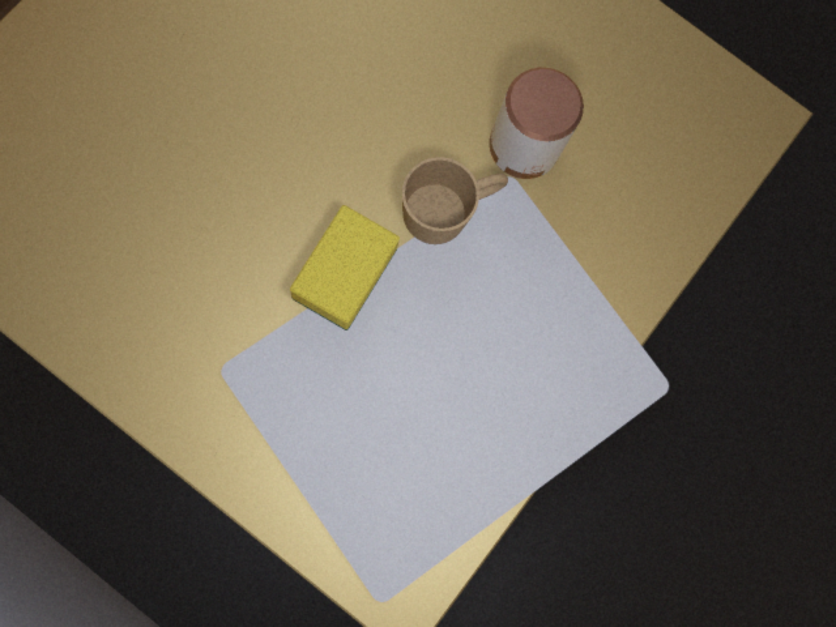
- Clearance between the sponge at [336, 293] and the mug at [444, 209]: 1.7 centimetres
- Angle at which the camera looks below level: 77 deg
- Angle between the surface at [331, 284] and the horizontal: 0 deg
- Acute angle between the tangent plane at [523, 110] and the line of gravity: 90 deg
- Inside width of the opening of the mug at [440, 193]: 6.8 centimetres
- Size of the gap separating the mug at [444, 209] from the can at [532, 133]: 1.7 centimetres
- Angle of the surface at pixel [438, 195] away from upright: 90 deg
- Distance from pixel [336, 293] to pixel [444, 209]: 14.9 centimetres
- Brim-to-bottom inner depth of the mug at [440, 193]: 5.7 centimetres
